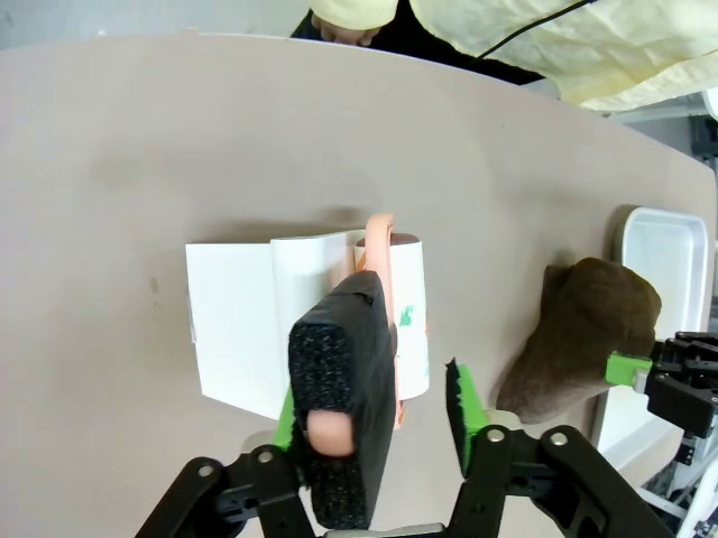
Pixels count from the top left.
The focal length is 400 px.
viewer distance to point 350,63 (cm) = 26.8
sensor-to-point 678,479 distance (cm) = 144.9
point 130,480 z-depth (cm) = 24.3
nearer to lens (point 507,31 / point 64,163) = point 64,163
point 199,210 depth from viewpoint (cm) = 24.4
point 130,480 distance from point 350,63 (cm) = 35.0
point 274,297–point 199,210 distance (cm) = 9.1
